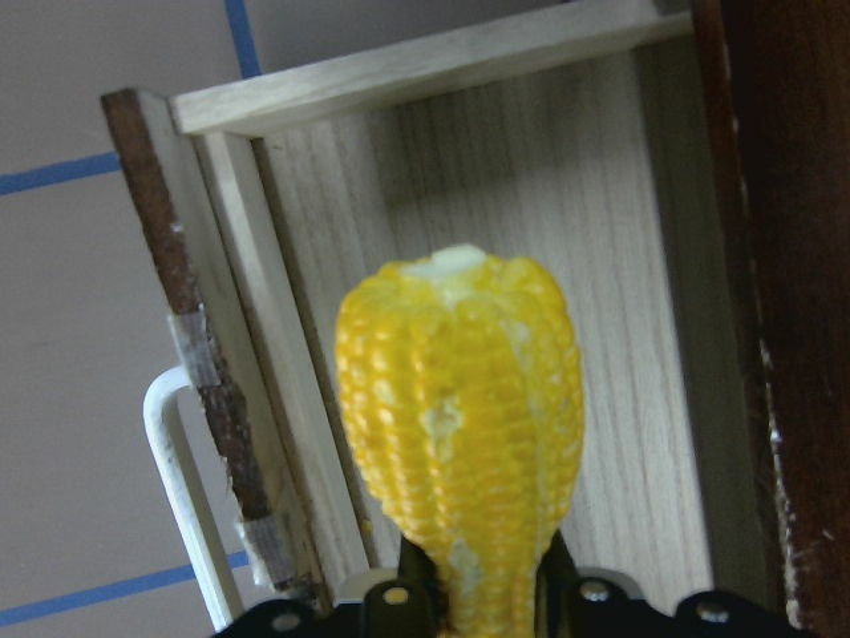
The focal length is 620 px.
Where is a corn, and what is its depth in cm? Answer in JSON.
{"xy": [458, 366], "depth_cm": 11.4}
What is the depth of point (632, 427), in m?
0.25
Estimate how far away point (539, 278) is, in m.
0.13
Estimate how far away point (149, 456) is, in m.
0.36
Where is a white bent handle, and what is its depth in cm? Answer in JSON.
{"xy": [164, 424], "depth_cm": 20.4}
